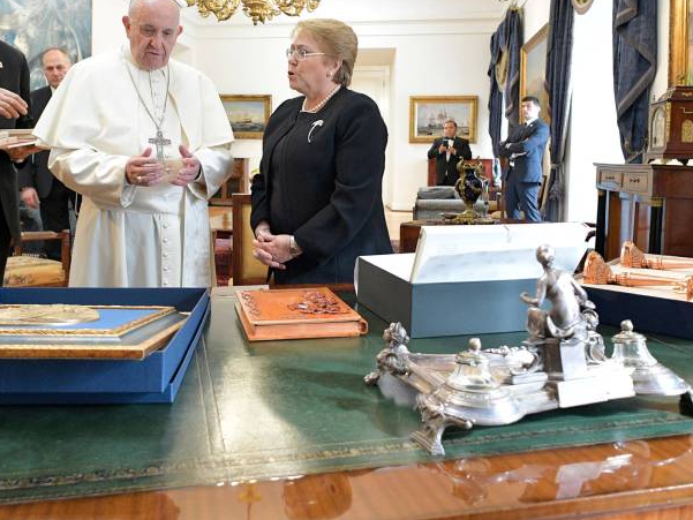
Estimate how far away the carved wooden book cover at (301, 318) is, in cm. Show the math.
Edges: (240, 326), (366, 320)
Actual size: about 27.4 cm
Size in the image = sqrt((366 - 240)^2 + (326 - 320)^2) = 126 px
Focal length: about 610 px
Distance = focal length * actual size / size in the image = 610 * 27.4 / 126 = 132.7 cm
